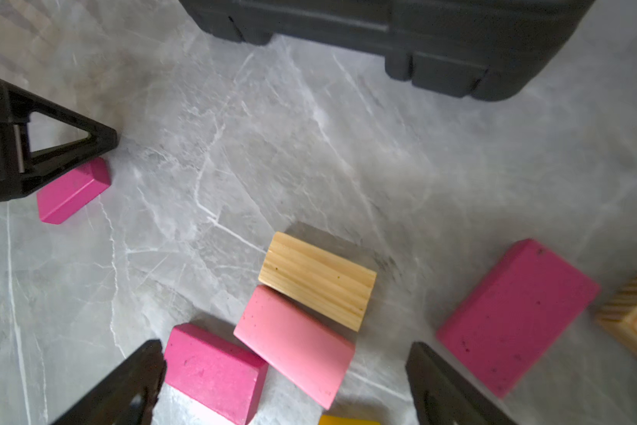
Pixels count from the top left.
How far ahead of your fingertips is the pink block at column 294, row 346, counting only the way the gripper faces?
Approximately 0.030 m

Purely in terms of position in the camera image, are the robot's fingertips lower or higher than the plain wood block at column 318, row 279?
Lower

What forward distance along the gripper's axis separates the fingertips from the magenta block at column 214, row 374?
Approximately 0.029 m

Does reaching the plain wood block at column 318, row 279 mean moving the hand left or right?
Right

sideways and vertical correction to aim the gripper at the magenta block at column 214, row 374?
Left 0.041 m; down 0.056 m

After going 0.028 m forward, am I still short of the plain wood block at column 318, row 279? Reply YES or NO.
YES

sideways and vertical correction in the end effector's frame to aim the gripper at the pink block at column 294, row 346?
Right 0.004 m; down 0.035 m

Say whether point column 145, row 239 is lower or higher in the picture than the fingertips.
Higher

